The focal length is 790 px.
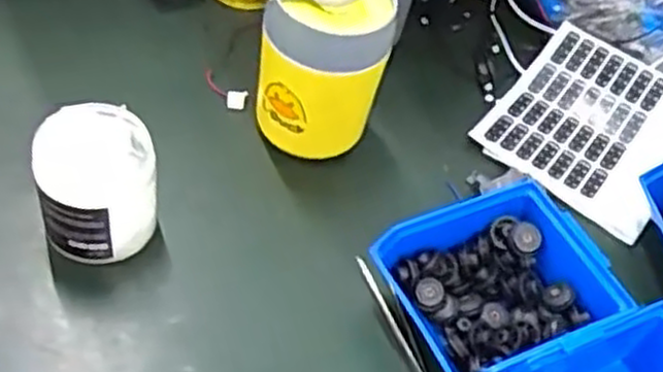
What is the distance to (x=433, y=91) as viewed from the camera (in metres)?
0.703

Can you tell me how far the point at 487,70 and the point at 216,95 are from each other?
256 mm

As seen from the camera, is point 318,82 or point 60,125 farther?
point 318,82

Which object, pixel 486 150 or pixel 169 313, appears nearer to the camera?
pixel 169 313

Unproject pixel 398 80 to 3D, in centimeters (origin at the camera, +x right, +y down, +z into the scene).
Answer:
(5.9, -9.2, 69.9)

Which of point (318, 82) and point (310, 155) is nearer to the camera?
point (318, 82)

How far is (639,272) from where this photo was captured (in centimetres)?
62.2

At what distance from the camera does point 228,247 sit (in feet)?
1.863

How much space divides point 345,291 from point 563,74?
32.3 cm

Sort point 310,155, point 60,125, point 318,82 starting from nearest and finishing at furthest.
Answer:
point 60,125
point 318,82
point 310,155

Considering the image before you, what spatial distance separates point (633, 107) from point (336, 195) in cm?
29.5

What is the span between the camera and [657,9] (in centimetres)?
75.4

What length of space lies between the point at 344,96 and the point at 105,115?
0.549ft

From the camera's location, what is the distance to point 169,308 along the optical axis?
1.709ft

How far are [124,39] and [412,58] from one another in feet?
0.852

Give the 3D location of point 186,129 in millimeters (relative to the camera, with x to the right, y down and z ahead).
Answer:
(-119, -47, 653)

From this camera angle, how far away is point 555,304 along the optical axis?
20.81 inches

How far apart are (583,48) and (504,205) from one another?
10.58 inches

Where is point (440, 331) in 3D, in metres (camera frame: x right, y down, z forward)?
(0.073, 0.097, 0.525)

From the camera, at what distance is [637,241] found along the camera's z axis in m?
0.630

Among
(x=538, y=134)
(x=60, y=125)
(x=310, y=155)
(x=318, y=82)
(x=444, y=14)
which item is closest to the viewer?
(x=60, y=125)

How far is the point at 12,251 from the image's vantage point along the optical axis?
0.533 metres

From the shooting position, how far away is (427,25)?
2.541 feet
